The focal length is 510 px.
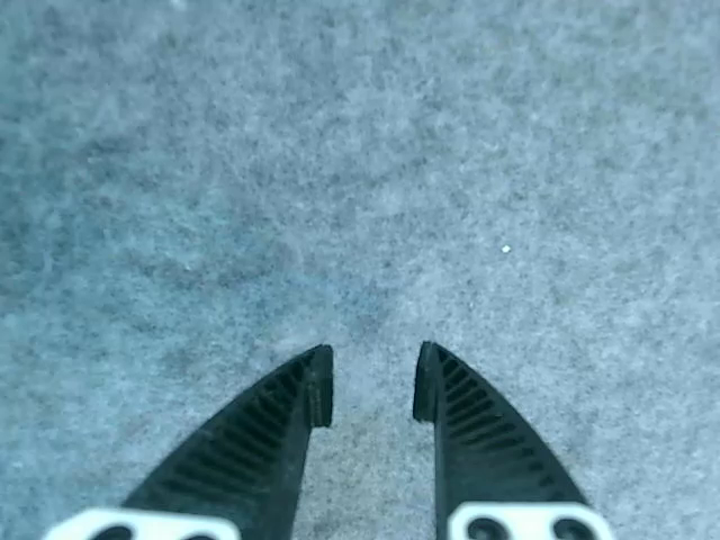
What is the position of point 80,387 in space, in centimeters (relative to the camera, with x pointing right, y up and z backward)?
(-7.5, -3.0, -13.0)

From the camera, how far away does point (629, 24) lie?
12.7 centimetres

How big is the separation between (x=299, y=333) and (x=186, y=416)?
0.122ft

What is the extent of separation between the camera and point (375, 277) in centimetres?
13.4

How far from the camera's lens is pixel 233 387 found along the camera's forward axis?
0.444ft

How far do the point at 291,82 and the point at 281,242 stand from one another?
39 mm

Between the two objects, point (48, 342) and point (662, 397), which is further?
point (662, 397)

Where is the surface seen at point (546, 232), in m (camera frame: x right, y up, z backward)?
(0.047, 0.010, -0.137)

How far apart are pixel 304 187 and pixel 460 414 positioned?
66mm

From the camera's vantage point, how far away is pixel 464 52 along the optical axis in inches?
4.88

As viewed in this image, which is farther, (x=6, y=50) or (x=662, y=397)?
(x=662, y=397)

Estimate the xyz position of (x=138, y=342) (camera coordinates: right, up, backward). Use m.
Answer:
(-0.060, -0.018, -0.130)

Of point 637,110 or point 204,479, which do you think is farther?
point 637,110

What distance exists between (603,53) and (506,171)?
0.037m

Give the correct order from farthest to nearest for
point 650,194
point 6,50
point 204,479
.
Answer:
point 650,194
point 6,50
point 204,479

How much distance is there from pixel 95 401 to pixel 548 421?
0.124m

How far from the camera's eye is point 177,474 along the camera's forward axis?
3.33 inches

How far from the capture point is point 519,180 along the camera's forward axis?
0.133 m

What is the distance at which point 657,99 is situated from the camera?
0.132m

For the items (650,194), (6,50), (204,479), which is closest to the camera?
(204,479)

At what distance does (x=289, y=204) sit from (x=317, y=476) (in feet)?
0.251

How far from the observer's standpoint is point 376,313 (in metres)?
0.136

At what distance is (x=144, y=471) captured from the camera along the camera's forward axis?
135mm
